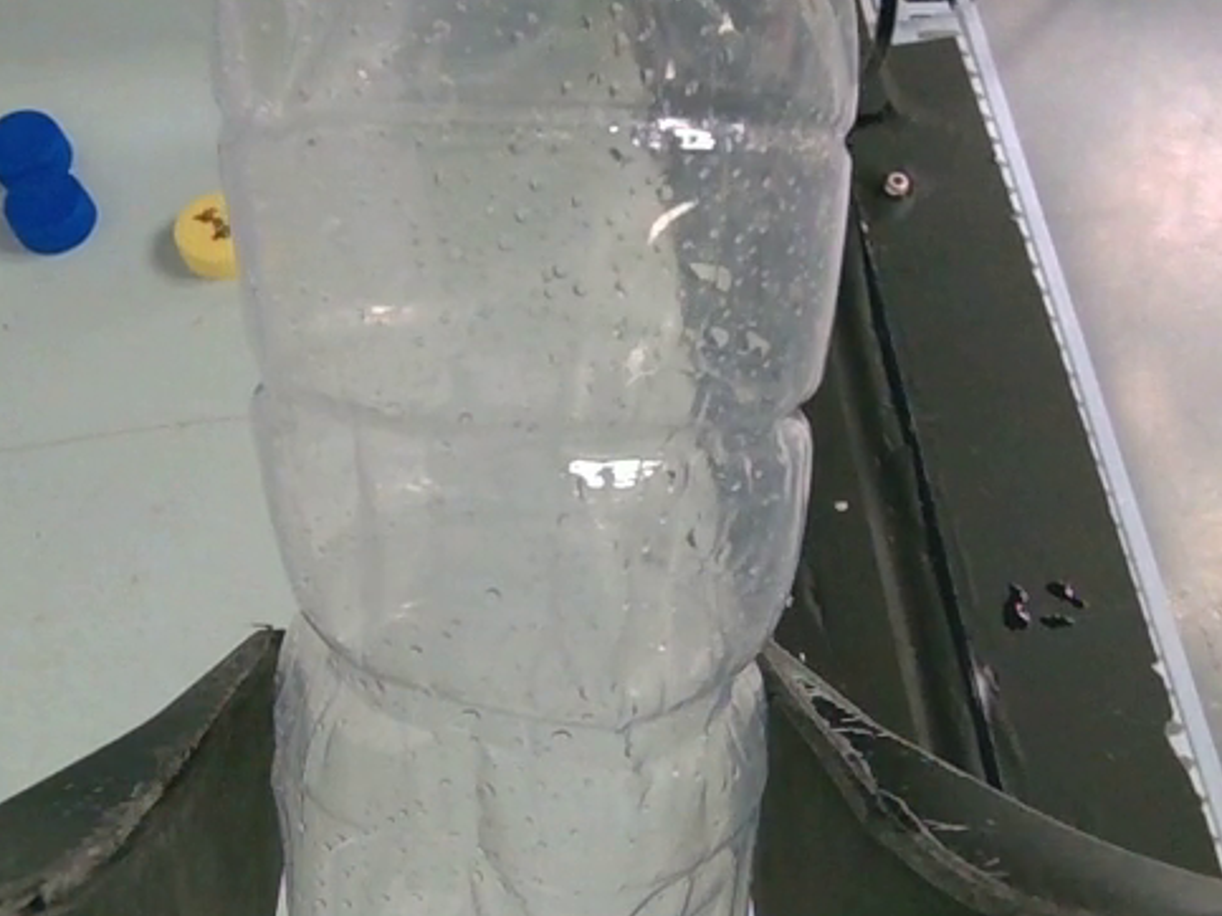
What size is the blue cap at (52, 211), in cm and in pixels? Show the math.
Real span ≈ 3.0 cm
Edges: (12, 231), (87, 194)
Apparent span = √((87 - 12)² + (231 - 194)²) = 84 px
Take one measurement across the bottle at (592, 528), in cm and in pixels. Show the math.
Real span ≈ 4.9 cm
Edges: (277, 528), (798, 528)
Apparent span = 798 - 277 = 521 px
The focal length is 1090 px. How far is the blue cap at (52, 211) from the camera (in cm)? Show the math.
Distance from the camera = focal length · real span / apparent span = 1090 · 3.0 / 84 = 38.9 cm
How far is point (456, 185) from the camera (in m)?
0.089
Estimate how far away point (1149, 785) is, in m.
0.320
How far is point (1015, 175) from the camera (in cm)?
40.2
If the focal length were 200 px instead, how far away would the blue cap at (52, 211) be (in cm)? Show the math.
Distance from the camera = focal length · real span / apparent span = 200 · 3.0 / 84 = 7.1 cm
